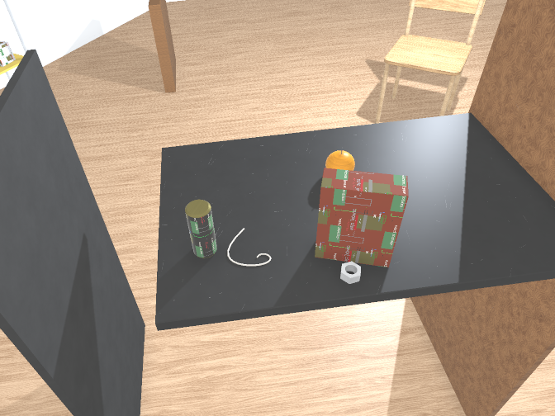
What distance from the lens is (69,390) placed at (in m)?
0.968

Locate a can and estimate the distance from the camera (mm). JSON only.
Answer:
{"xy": [201, 228], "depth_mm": 873}

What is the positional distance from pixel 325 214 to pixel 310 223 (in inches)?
6.75

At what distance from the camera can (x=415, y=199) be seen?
3.542 ft

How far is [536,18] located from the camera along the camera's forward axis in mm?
1059

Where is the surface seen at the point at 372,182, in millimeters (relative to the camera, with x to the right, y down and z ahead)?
(175, -46, 814)

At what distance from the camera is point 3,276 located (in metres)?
0.738

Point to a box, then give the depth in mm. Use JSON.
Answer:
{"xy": [360, 215], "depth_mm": 840}

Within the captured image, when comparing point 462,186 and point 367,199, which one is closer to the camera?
point 367,199

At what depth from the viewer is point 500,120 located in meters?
1.230

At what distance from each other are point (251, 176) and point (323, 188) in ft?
1.230

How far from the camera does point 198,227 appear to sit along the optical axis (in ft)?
2.857

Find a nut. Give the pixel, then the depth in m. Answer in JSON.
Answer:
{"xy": [350, 276], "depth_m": 0.884}

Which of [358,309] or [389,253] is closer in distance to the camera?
[389,253]

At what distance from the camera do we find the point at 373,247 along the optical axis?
2.929 ft

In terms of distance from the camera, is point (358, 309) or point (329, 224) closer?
point (329, 224)

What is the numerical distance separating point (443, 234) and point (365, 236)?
0.751 ft

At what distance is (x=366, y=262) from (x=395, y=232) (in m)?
0.107

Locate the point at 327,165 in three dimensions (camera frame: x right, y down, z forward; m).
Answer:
(0.126, -0.108, 1.111)

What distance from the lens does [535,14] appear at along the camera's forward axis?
106.0 cm
